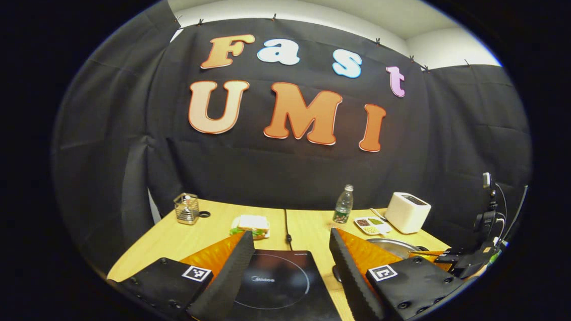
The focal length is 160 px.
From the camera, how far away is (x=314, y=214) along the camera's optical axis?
2.329 ft

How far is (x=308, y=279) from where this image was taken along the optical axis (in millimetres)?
266

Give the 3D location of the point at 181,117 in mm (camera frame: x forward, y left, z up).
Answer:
(686, 541, 254)

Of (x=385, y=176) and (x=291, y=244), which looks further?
(x=385, y=176)

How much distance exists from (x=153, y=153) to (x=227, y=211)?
0.535 metres

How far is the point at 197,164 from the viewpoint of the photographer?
2.432 feet

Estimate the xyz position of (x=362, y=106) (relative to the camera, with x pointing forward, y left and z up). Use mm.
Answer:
(768, -422, 339)

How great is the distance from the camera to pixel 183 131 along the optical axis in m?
0.701

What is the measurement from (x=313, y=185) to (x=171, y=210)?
0.860 meters

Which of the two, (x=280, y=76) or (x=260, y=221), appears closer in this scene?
(x=260, y=221)

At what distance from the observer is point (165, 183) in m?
0.715

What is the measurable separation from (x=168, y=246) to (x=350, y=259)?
0.506 metres

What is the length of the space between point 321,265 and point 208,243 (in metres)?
0.349

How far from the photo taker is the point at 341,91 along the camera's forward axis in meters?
0.743

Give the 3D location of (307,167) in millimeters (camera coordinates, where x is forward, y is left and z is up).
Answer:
(793, -109, -37)

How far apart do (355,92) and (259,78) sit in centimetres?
51.7

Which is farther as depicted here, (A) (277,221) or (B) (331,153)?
(B) (331,153)

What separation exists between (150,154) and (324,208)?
1.010 m

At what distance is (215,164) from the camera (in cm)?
74.8

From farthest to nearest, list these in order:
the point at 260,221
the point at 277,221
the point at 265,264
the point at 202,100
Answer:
the point at 202,100
the point at 277,221
the point at 260,221
the point at 265,264

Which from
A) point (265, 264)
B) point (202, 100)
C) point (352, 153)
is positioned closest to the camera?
point (265, 264)

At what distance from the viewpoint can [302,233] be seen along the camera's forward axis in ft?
1.781

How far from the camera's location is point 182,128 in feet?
2.289
